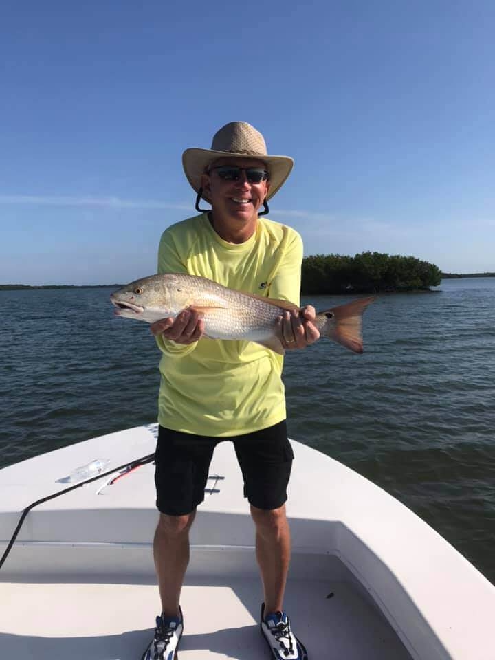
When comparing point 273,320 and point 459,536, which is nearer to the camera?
point 273,320

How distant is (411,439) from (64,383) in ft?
40.0

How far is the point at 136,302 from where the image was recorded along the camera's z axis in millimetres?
2768

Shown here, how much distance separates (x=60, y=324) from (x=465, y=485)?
1341 inches

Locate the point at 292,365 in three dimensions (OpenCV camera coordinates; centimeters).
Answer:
(187, 147, 1803)

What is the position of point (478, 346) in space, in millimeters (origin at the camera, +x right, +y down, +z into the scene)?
(10765, 752, 20219)

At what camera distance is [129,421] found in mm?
12148

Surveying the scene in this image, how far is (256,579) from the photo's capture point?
11.5 ft

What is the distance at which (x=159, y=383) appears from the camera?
15.5 metres

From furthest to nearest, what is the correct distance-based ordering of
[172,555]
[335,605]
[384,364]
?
[384,364]
[335,605]
[172,555]

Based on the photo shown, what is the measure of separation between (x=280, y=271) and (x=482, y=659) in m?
2.26

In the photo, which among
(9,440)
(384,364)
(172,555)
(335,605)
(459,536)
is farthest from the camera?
(384,364)

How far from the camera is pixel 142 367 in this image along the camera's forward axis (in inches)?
721

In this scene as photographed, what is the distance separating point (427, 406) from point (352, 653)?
33.4 feet

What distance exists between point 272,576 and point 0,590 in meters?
2.22

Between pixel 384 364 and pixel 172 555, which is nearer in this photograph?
pixel 172 555

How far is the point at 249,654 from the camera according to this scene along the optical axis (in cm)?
287

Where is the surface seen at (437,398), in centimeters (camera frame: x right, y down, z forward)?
(560, 201, 1279)

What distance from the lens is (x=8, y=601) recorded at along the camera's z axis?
10.9 feet

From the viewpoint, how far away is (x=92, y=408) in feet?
43.8

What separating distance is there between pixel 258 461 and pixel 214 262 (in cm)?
129

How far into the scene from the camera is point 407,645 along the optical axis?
8.12ft

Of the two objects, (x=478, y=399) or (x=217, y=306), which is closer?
(x=217, y=306)
